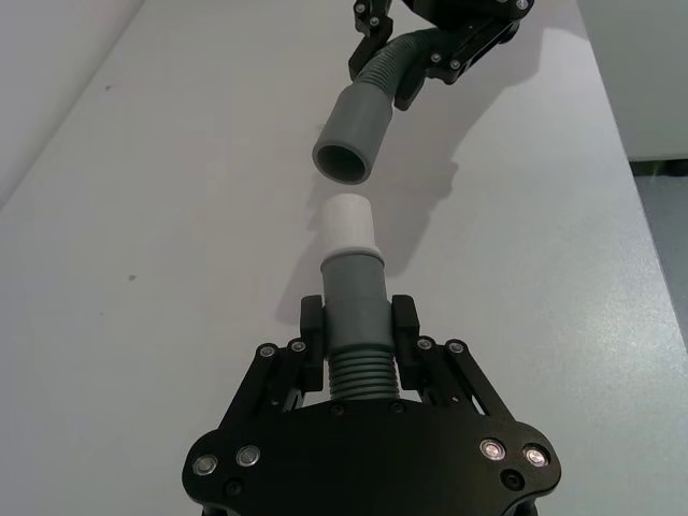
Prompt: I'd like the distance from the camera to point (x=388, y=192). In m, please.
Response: 0.304 m from the camera.

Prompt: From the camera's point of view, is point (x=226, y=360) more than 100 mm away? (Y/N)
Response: Y

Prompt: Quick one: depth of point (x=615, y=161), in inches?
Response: It's roughly 11.9 in from the lens.

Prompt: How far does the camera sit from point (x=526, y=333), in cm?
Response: That's 22.7 cm.

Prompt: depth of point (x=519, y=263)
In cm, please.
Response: The camera is 25.6 cm from point (x=519, y=263).

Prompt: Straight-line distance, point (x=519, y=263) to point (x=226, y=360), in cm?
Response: That's roughly 18.1 cm.

